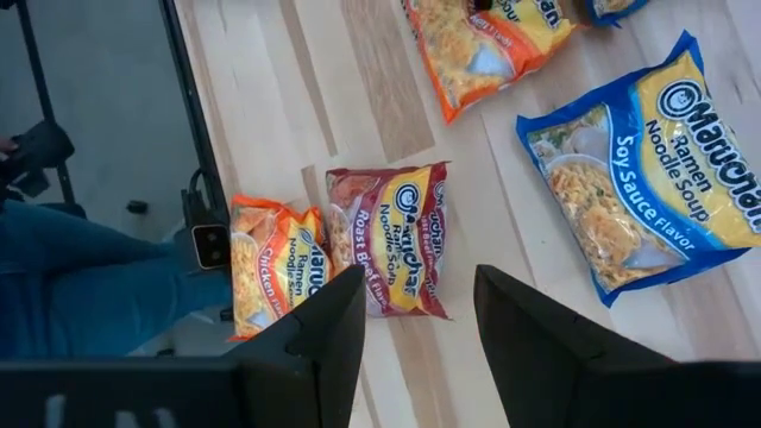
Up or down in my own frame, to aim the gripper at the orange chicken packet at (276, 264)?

down

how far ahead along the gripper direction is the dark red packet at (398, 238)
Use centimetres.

17.6

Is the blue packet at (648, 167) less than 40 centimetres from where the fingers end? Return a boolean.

true

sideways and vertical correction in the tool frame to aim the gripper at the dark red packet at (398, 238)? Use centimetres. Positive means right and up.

(-0.1, -6.4)

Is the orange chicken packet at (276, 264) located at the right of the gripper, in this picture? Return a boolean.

false

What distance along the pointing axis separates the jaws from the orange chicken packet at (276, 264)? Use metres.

0.213

